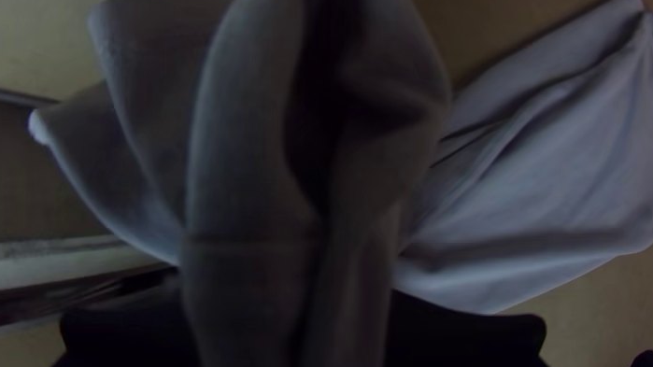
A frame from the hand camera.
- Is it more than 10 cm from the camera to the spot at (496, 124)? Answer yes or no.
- Yes
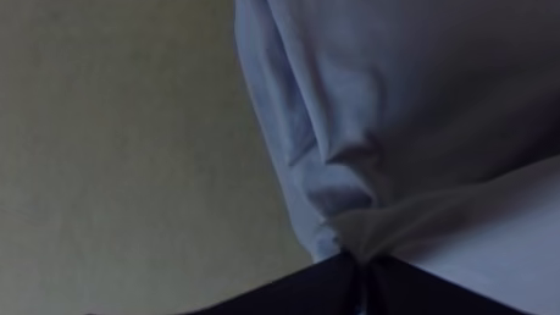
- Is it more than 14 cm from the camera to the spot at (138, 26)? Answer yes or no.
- Yes
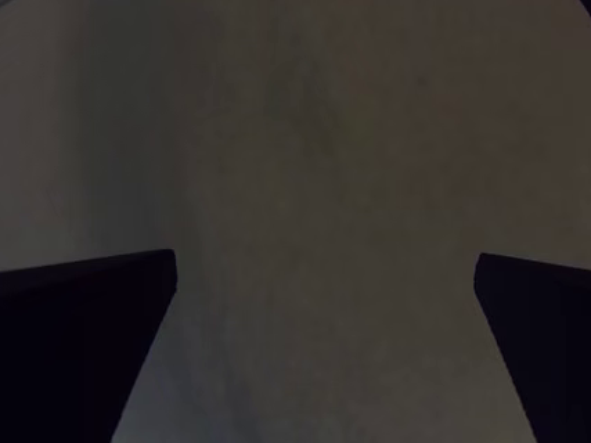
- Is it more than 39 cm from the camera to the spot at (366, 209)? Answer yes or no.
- No
